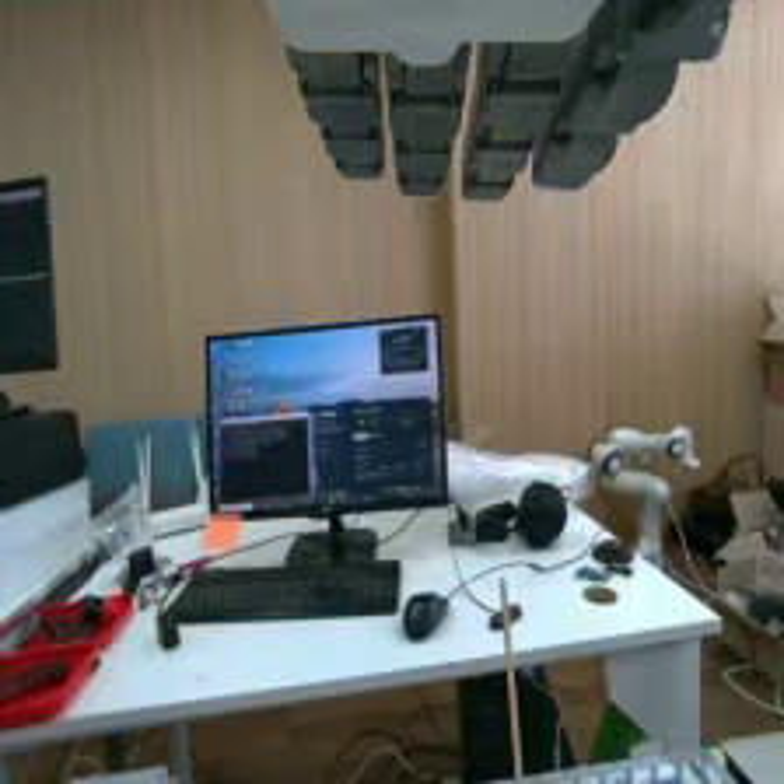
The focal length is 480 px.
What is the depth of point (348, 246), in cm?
269.5
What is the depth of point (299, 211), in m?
2.671
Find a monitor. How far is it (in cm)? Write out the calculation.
Location: (334, 421)
Edges: (207, 448), (441, 432)
Size in pixels = √((441 − 207)² + (448 − 432)²) = 235 px
Real size ≈ 52.5 cm
Depth = focal length × real size / size in pixels = 480 × 52.5 / 235 = 107.2 cm
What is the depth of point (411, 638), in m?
0.776
